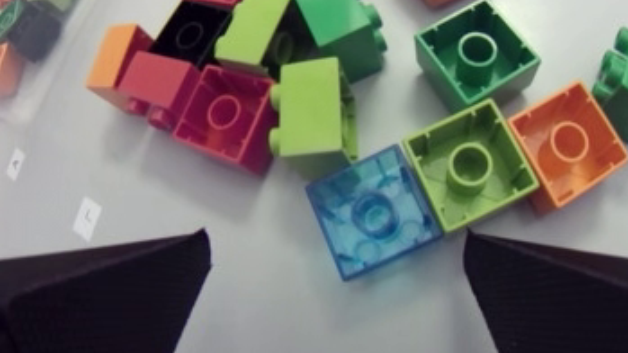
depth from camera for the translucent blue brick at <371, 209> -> 0.121 m
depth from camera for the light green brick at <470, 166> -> 0.122 m
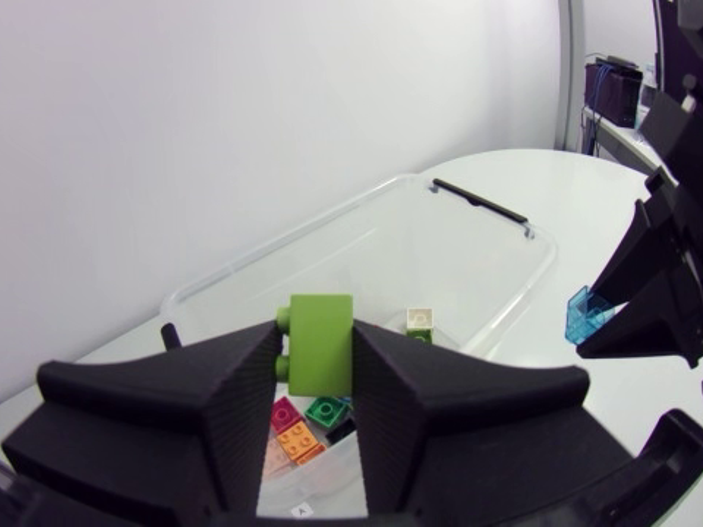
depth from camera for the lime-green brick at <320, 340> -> 0.094 m
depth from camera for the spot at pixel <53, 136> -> 0.261 m
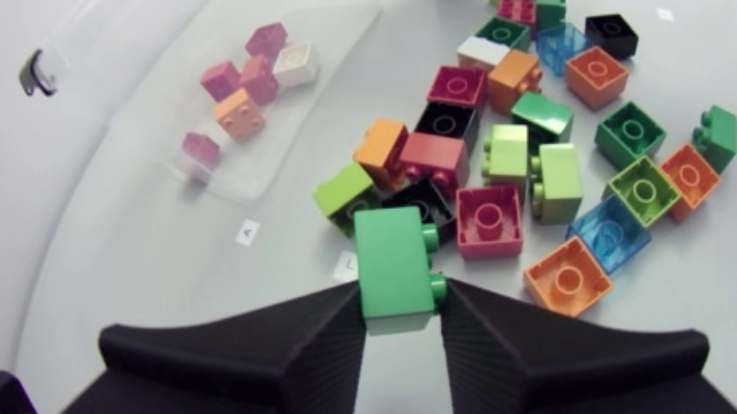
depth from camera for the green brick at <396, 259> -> 0.102 m
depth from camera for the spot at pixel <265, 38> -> 0.208 m
